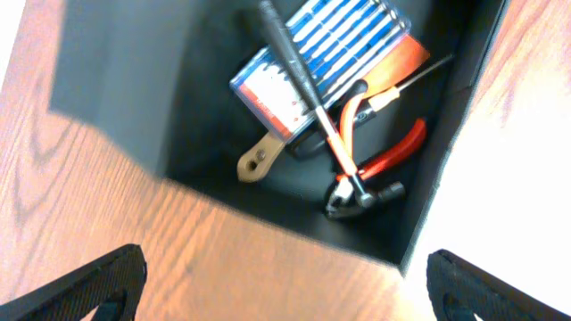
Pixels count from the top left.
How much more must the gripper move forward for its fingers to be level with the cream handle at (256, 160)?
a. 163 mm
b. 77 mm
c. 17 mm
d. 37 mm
a.
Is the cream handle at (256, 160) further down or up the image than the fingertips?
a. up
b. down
a.
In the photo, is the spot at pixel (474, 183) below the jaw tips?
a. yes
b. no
b.
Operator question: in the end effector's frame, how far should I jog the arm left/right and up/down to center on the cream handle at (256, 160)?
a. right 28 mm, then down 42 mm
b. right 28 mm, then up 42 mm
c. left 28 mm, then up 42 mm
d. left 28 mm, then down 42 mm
d.
